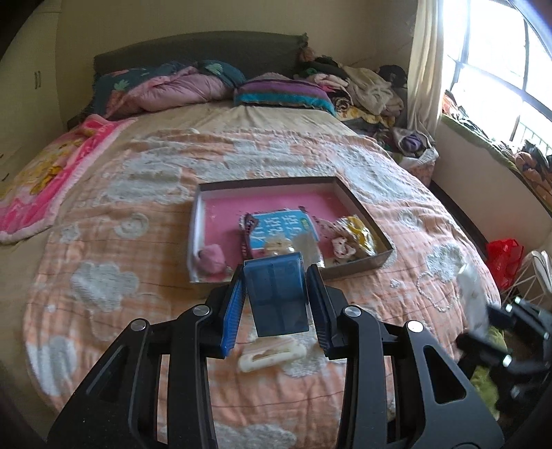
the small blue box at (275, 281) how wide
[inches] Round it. 1 in
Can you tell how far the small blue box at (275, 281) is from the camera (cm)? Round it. 10 cm
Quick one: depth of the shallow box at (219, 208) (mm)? 397 mm
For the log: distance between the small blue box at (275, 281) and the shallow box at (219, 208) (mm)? 318 mm
